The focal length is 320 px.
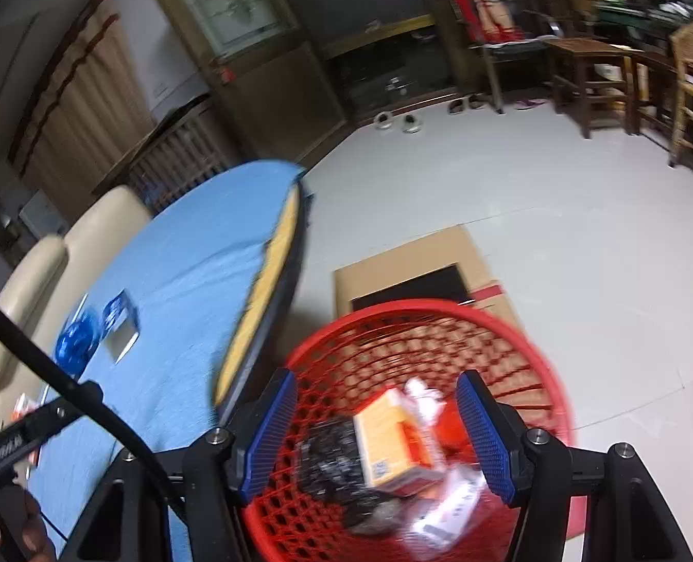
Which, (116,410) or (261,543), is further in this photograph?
(116,410)

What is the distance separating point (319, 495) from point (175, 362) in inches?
7.16

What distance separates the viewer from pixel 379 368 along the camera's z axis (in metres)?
0.301

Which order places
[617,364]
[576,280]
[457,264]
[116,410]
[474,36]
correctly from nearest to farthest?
[116,410]
[457,264]
[617,364]
[576,280]
[474,36]

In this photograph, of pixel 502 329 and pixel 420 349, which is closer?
pixel 502 329

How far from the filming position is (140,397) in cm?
25.9

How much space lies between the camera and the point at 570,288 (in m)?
0.765

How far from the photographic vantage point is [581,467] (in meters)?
0.056

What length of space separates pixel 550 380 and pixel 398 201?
4.440 ft

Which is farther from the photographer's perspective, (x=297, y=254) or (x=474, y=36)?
(x=474, y=36)

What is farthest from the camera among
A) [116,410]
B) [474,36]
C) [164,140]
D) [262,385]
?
[164,140]

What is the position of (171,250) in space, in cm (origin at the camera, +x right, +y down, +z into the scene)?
(-30.8, -5.5, 49.4)

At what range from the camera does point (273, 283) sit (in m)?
0.277

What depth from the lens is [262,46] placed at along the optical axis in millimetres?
1594

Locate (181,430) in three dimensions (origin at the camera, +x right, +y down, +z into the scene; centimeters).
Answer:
(-13.3, 11.6, 20.6)

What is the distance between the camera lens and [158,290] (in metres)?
0.408

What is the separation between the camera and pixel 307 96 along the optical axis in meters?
1.999

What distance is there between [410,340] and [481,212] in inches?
41.11

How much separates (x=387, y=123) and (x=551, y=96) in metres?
1.247

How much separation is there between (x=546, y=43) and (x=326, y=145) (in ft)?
5.525

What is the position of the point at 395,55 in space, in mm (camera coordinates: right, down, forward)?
(369, -1908, 2153)

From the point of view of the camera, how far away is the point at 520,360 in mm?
194

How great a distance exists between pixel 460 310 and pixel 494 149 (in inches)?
60.32
